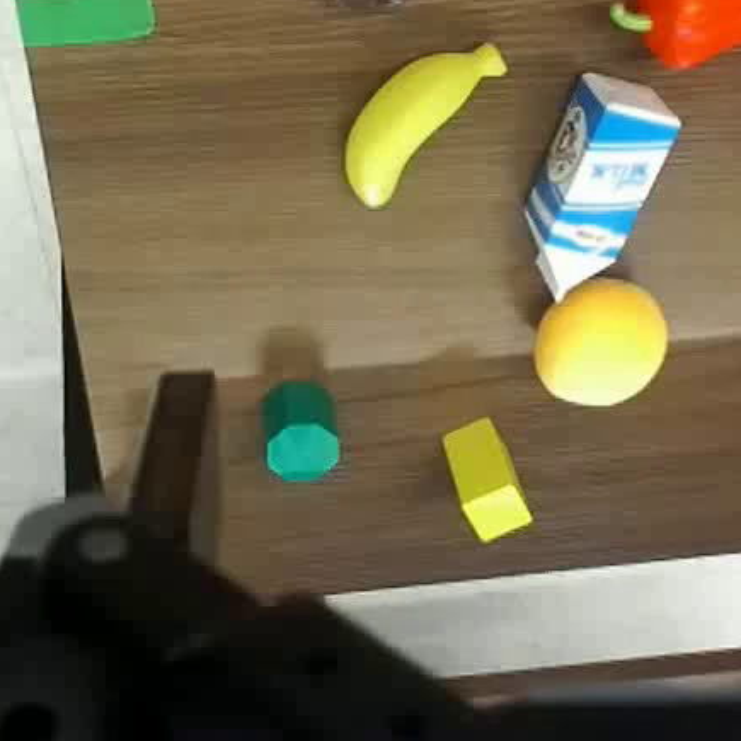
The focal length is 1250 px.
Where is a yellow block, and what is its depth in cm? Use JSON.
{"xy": [486, 482], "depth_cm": 70.1}
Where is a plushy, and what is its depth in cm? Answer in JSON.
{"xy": [603, 343], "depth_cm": 66.5}
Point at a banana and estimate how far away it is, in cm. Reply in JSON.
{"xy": [421, 121], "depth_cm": 59.8}
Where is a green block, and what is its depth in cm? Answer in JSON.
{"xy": [304, 431], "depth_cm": 67.2}
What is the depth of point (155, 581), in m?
0.11
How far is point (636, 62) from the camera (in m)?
0.61
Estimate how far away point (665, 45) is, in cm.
58.1
